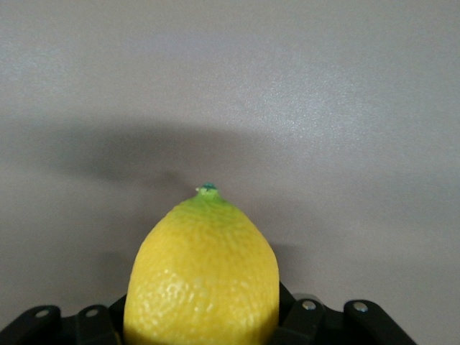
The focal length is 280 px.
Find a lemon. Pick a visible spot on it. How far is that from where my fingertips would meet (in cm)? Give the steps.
Where the fingertips would meet: at (213, 274), depth ≈ 16.4 cm
Lemon: at (203, 287), depth ≈ 8.5 cm
Ahead = object depth - fingertip depth = 8.5 - 16.4 = -7.9 cm
Right of the fingertips ≈ 0.2 cm
Down from the fingertips ≈ -2.5 cm
Distance = sqrt(ahead^2 + right^2 + down^2) = sqrt((-7.9)^2 + 0.2^2 + (-2.5)^2) = 8.3 cm
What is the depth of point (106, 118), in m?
0.162
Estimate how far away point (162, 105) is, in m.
0.161
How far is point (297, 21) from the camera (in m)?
0.154
